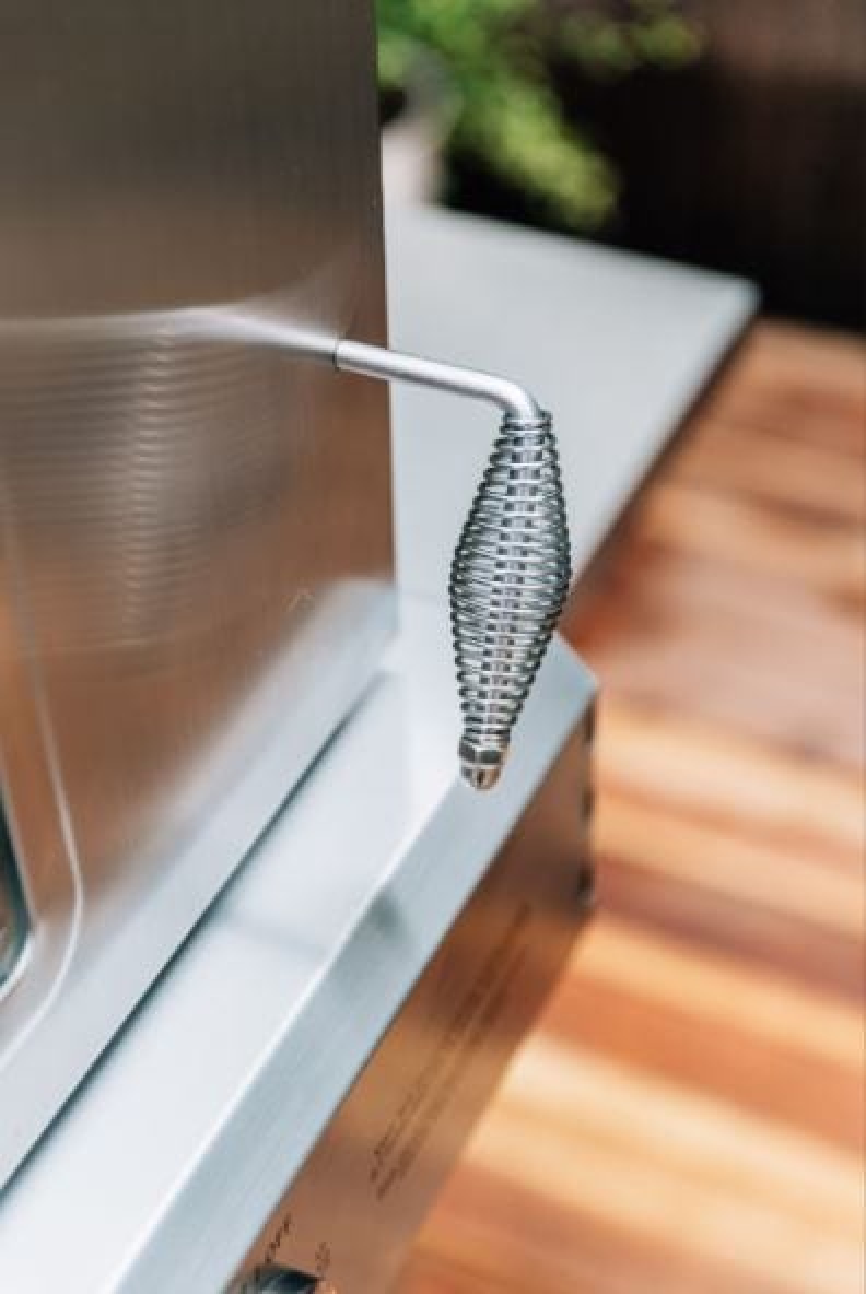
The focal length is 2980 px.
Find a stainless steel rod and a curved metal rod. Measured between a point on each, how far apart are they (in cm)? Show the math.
Stainless steel rod: pixel (438, 377), depth ≈ 87.4 cm
Curved metal rod: pixel (497, 551), depth ≈ 85.8 cm
Offset in the image plane ≈ 5.5 cm
Depth offset = 87.4 − 85.8 = 1.6 cm
Total distance = √(offset in the image plane² + depth offset²) = √(5.5² + 1.6²) = 5.7 cm
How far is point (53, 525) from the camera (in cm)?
75.1
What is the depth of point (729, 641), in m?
1.257
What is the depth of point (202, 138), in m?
0.774
